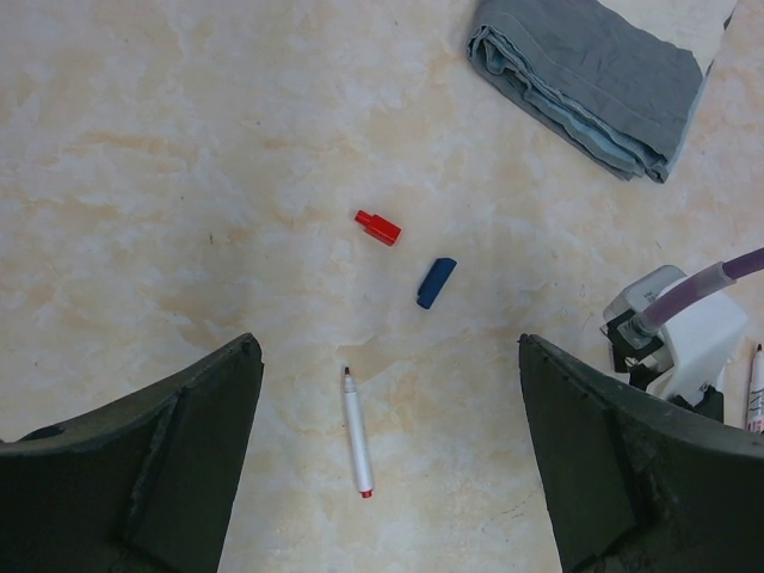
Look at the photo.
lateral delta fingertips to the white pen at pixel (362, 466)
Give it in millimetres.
left 19 mm

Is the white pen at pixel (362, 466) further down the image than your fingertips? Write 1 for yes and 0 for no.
1

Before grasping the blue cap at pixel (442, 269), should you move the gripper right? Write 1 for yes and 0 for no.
1

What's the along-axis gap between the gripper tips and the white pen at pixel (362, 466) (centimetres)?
~2.9 cm

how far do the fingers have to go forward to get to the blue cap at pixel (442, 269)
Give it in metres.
~0.152 m

